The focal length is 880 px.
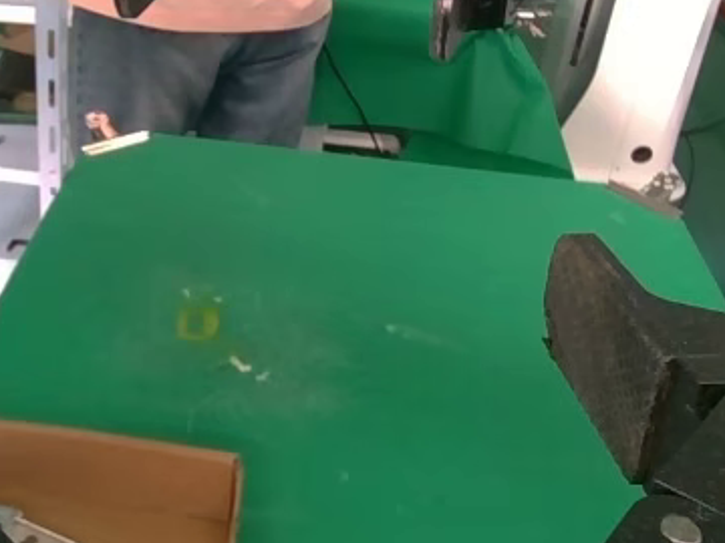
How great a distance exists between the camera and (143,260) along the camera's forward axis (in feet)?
2.380

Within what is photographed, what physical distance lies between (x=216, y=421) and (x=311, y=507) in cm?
8.9

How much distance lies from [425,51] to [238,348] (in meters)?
0.818

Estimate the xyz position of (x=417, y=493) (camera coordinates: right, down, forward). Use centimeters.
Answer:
(3.2, 14.0, 58.3)

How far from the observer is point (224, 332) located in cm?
67.0

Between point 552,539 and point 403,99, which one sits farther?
point 403,99

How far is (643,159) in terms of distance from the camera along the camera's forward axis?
80.67 inches

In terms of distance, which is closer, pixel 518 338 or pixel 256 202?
pixel 518 338

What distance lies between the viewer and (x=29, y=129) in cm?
172.5

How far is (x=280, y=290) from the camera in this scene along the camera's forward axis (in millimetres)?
723

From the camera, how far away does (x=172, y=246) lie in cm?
74.5

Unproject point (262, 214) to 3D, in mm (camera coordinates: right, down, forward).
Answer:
(-94, -54, 809)

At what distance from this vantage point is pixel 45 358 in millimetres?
616

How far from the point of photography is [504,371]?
69.1cm

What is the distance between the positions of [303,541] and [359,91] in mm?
950

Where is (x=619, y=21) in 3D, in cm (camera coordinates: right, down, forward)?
(52.2, -52.4, 189.9)

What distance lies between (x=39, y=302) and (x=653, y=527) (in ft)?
2.075

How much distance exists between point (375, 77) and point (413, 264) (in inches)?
25.76

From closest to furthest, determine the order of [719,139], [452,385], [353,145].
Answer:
[452,385]
[353,145]
[719,139]

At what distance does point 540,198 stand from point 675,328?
78.6 centimetres

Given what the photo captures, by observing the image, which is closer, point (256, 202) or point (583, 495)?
point (583, 495)

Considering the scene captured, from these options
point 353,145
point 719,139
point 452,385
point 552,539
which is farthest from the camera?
point 719,139

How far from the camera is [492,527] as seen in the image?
0.573m
